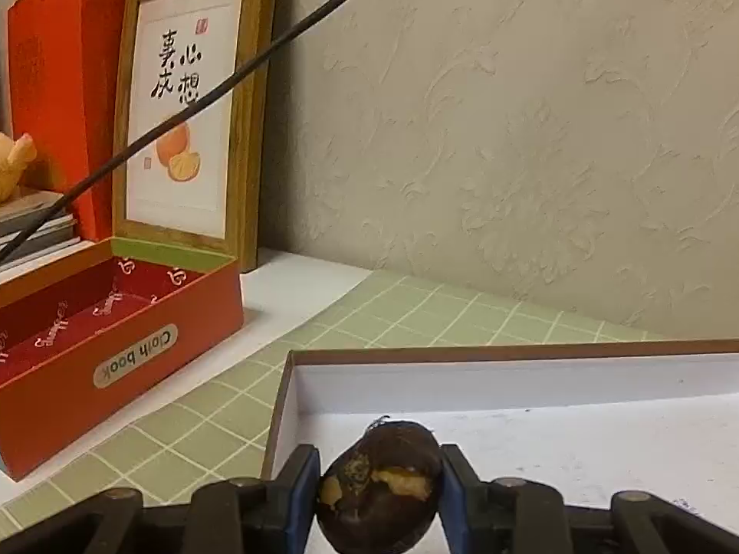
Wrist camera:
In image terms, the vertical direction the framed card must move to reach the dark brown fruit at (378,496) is down.
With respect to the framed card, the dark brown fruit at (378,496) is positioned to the right in the frame.
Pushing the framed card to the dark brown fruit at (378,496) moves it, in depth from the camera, closer
